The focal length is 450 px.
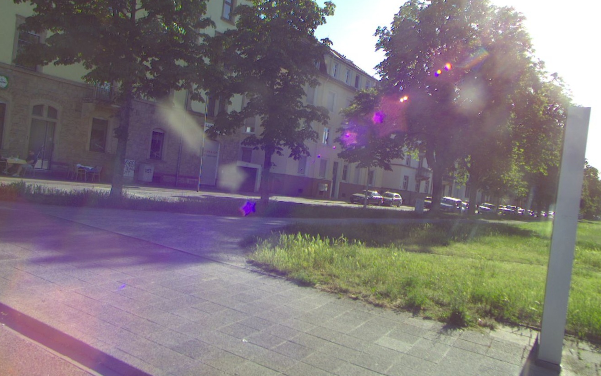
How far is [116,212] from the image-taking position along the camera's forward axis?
11.5 m

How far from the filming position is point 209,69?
12.3 m

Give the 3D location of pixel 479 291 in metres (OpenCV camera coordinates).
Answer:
(2.48, 1.38, 6.40)

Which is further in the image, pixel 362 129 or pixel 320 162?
pixel 320 162

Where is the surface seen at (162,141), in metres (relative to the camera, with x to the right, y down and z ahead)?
(-9.18, -2.95, 29.64)

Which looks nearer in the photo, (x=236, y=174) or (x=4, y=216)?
(x=4, y=216)

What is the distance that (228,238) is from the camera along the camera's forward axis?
9448 mm

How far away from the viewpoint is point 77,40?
10.2m

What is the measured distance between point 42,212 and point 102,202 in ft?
7.38

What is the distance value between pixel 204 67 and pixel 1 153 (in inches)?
605

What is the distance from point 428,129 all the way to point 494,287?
27.9 metres

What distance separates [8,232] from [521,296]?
8207mm

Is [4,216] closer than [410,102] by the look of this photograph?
Yes

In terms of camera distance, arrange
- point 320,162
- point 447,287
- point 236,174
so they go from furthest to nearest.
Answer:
point 320,162 > point 236,174 > point 447,287

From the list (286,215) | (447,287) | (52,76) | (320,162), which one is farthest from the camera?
(320,162)

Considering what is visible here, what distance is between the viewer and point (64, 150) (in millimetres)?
24162

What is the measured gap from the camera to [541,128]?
118ft

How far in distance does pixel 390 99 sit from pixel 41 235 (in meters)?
28.7

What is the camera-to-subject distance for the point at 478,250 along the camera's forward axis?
1349cm

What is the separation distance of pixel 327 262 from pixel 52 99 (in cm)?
2151

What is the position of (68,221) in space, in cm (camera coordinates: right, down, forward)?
(-463, 65, 887)

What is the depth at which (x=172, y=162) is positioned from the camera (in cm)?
3015

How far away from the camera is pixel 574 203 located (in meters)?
4.31
